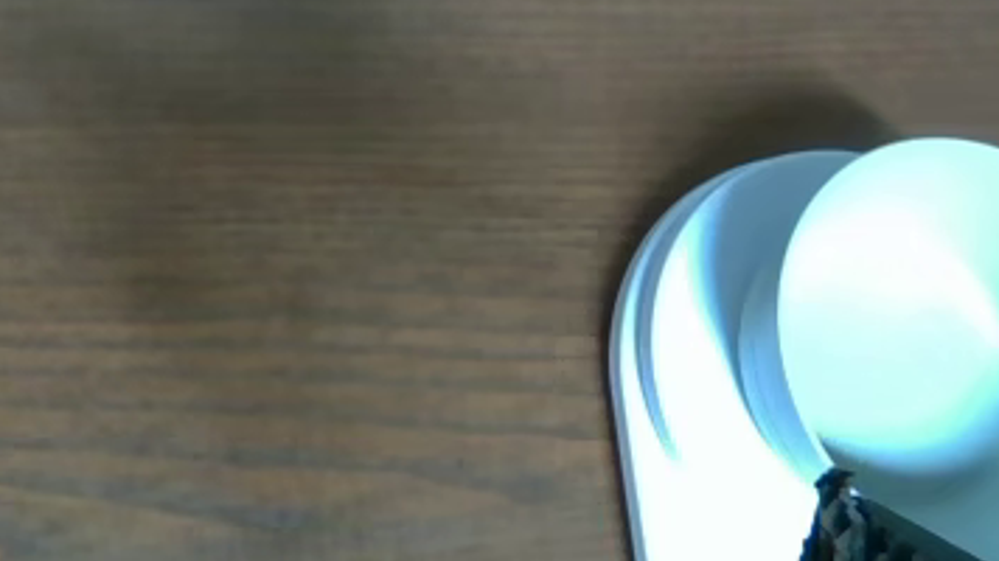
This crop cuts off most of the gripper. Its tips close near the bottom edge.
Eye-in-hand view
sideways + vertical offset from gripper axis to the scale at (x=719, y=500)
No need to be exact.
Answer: right: 11 centimeters, down: 13 centimeters
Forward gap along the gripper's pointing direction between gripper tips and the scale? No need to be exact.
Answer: 14 centimeters
